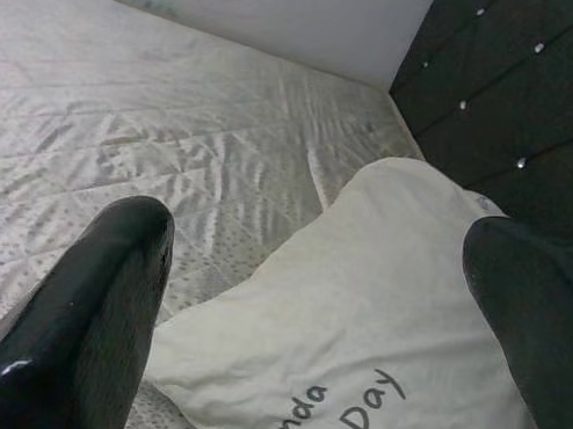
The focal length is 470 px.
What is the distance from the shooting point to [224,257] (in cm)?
68.3

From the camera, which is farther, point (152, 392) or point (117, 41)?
point (117, 41)

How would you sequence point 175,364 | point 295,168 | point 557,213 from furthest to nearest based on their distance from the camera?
point 295,168
point 557,213
point 175,364

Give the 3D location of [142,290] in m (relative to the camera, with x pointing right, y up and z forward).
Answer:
(-0.026, -0.014, 0.086)

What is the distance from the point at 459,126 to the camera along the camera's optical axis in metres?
1.086

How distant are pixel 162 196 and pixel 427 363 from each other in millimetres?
467

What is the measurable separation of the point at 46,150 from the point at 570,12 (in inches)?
36.79

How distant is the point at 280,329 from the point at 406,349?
121 mm

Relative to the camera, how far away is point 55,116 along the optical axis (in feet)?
2.618

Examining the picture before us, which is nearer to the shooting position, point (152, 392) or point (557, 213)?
point (152, 392)

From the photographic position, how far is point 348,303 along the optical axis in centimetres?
47.7

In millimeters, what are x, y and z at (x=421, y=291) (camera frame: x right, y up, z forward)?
(146, -83, 508)

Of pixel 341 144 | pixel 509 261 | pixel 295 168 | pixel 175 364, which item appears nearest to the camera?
pixel 509 261

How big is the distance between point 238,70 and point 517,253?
122.4 cm

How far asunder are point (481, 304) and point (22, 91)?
914 mm

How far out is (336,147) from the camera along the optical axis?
1.077 meters

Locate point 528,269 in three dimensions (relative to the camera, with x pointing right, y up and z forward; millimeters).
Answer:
(42, -10, 82)

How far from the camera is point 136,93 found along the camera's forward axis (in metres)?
0.958

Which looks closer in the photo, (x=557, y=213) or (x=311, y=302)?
(x=311, y=302)

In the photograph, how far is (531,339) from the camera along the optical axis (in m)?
0.080

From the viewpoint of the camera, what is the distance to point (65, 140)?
75.8cm

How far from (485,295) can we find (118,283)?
7.1 centimetres

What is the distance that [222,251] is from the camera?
692 millimetres
